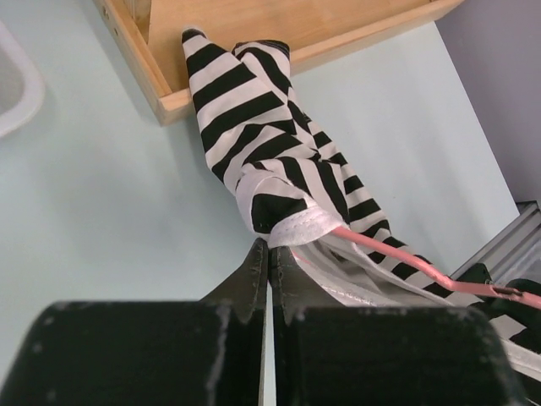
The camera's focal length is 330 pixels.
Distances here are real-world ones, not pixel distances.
**Question:** How far are point (280, 123) and point (81, 253) from each other?
**Answer:** 24.7 centimetres

**Question:** How far apart, point to point, are point (395, 195) and point (228, 373)?
**Answer:** 51.7 centimetres

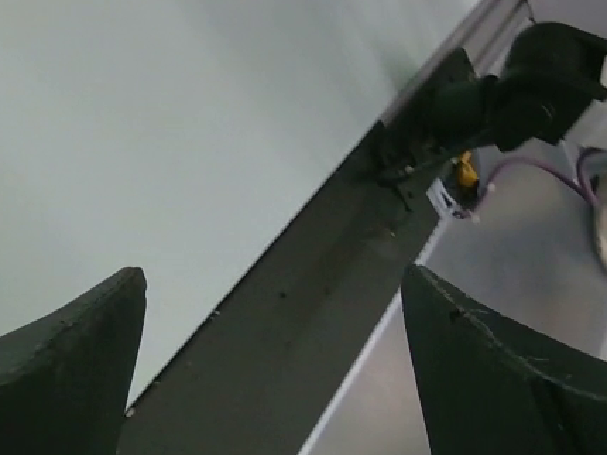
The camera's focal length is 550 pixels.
**Question:** How far are point (381, 410) and point (48, 231) from each other?
**Answer:** 29.7 centimetres

**Question:** How far apart, point to point, are point (322, 337) and point (462, 235)?
**Answer:** 21.8 centimetres

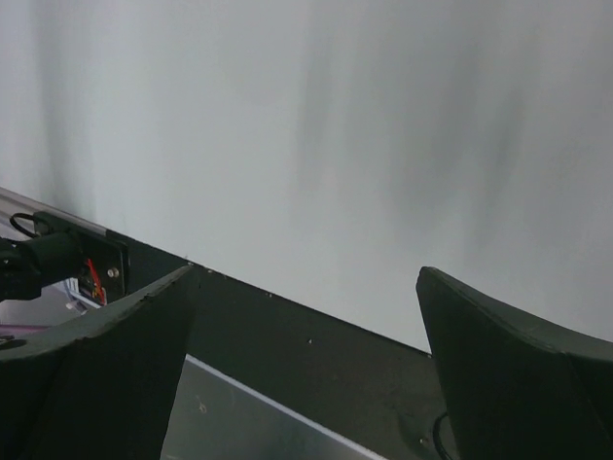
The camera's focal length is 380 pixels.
**Question:** How far are point (268, 121) and point (126, 127) from each other?
**Answer:** 19.7 centimetres

**Question:** How far apart, point to point, are point (343, 27) and point (516, 394)?
**Answer:** 27.2 centimetres

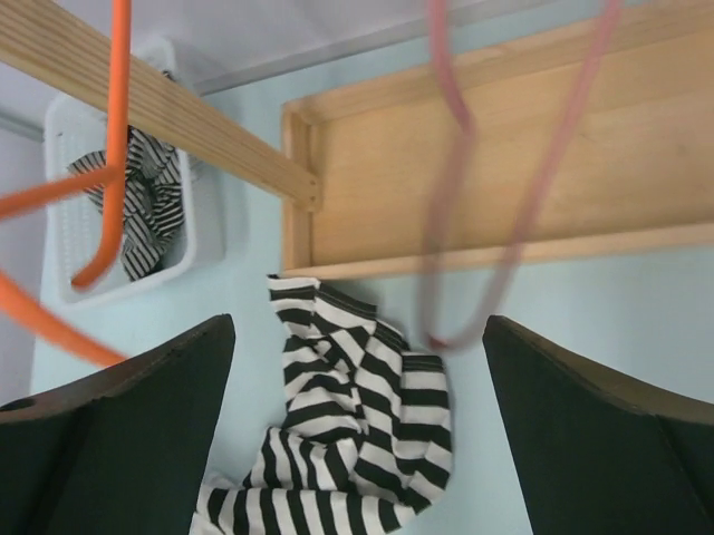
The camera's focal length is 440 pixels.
**Question:** How far are point (568, 280) and point (26, 67) from each other?
**Answer:** 48.0 centimetres

**Question:** How far apart, point to point, are point (644, 106) and point (151, 49)?
**Answer:** 63.5 centimetres

